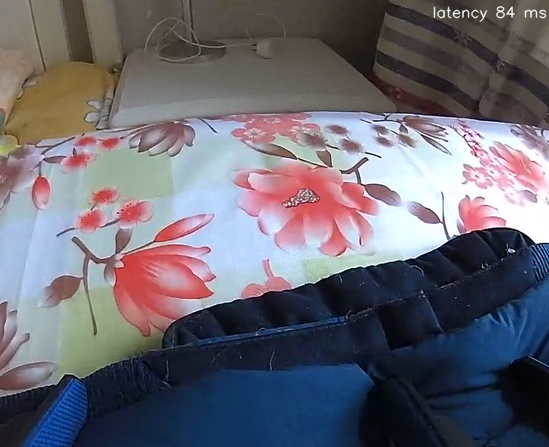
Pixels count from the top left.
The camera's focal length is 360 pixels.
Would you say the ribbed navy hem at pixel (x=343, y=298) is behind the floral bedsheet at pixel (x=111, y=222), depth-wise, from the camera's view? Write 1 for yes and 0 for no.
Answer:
0
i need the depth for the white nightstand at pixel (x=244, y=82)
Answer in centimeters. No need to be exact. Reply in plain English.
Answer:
That's 65cm.
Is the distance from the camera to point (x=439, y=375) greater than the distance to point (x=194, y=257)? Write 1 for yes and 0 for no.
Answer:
0
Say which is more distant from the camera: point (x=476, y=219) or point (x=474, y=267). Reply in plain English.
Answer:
Point (x=476, y=219) is further away.
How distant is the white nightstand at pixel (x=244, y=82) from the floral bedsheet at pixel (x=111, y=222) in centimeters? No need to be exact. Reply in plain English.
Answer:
Close to 54cm.
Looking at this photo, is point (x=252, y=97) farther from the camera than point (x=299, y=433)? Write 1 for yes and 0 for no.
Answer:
1
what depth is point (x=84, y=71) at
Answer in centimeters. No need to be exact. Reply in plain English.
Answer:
About 68cm from the camera.
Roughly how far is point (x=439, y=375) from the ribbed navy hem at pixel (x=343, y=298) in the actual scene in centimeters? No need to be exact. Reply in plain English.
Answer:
Roughly 5cm.
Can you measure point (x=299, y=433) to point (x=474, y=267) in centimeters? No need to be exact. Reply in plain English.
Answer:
12cm
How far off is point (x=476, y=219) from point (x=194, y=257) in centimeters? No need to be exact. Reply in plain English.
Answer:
Looks like 18cm.
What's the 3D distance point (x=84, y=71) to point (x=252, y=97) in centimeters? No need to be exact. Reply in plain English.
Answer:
It comes to 40cm.
